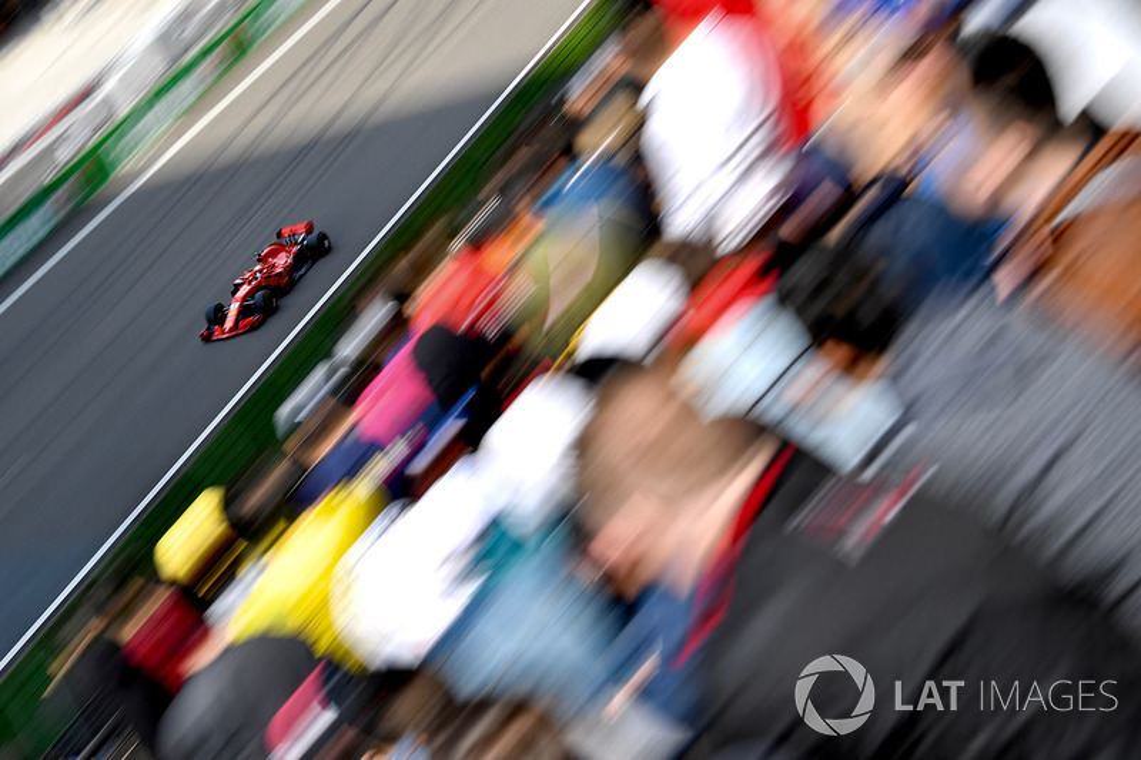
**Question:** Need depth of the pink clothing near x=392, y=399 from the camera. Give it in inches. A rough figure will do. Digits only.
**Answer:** 176

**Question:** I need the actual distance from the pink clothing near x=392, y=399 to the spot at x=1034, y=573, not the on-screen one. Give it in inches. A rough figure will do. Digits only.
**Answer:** 83

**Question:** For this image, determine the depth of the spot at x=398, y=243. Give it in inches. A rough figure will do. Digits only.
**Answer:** 224

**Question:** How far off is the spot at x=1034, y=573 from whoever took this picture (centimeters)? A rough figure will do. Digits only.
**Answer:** 291

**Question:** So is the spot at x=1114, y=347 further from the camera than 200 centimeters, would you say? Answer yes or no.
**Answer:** yes

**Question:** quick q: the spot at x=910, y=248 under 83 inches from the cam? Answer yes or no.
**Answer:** no

